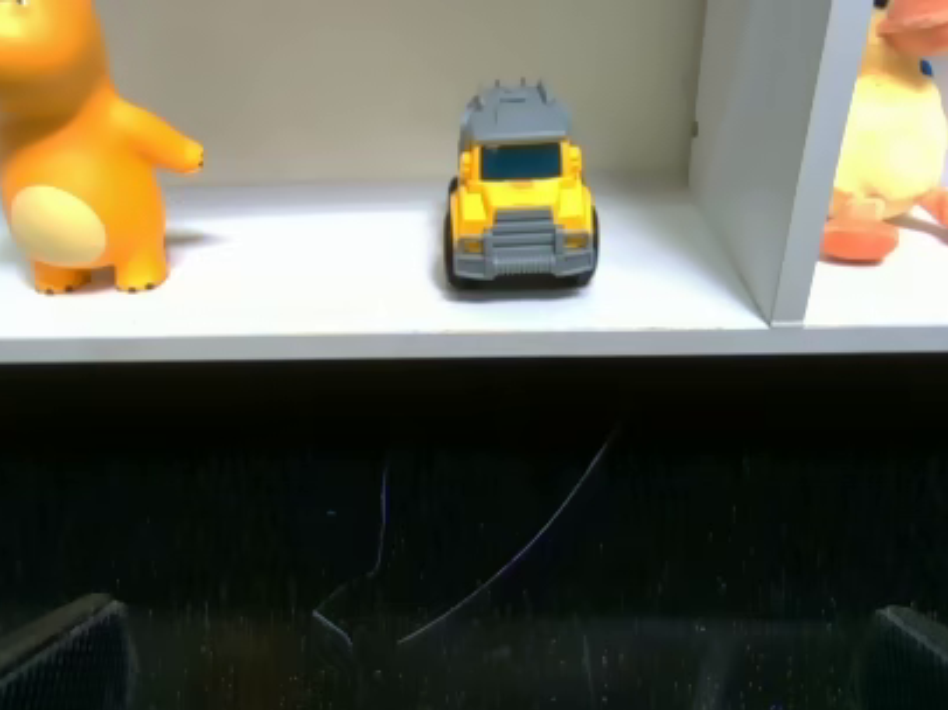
Question: Not the length, the width: how wide is the yellow toy truck at 524,220?
Answer: 5.3 centimetres

